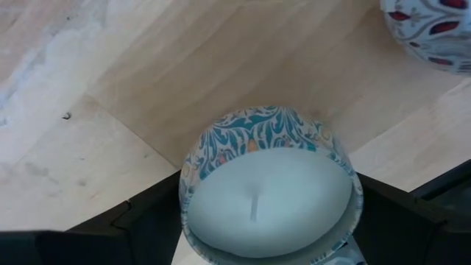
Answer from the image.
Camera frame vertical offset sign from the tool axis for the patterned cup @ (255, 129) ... up
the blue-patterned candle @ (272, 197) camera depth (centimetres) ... 8
